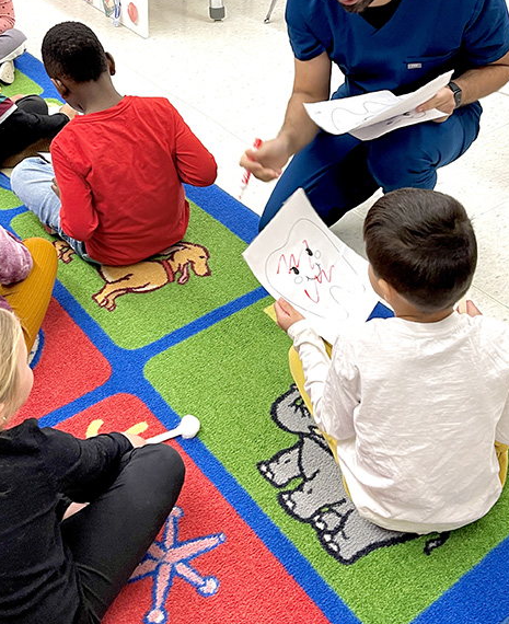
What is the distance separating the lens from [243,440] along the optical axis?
1.78 metres

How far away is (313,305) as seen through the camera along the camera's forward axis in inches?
73.2

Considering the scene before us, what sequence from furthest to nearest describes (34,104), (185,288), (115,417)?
(34,104), (185,288), (115,417)

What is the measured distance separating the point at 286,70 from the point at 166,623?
2632 mm

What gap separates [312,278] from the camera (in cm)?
191

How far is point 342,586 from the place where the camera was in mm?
1510

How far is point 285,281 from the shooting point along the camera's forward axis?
1.92 metres

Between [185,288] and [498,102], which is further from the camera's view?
[498,102]

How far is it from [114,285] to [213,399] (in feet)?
1.91

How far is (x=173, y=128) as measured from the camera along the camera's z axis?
2046 millimetres

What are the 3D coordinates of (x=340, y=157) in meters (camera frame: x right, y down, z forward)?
(0.26, -0.47, 2.15)

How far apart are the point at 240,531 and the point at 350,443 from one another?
31cm

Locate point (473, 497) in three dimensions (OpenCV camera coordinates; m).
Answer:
(0.45, 0.38, 1.51)

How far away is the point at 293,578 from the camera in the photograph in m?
1.52

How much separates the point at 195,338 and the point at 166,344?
0.08 metres

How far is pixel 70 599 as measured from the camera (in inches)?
52.1

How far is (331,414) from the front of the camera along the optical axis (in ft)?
4.81

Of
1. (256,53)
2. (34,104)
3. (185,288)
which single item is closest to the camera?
(185,288)

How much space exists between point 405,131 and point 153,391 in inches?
39.1

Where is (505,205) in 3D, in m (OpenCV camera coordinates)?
(0.88, -0.38, 2.52)

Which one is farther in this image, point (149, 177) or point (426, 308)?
point (149, 177)

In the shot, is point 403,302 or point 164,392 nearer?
point 403,302

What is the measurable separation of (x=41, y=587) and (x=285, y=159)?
126 centimetres
